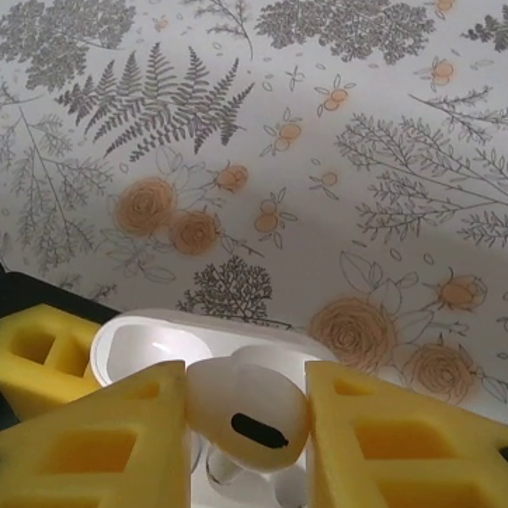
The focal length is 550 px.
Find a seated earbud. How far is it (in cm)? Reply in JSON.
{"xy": [243, 406], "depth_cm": 8.2}
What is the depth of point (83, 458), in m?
0.072
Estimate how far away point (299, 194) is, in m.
0.306
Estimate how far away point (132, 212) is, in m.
0.337
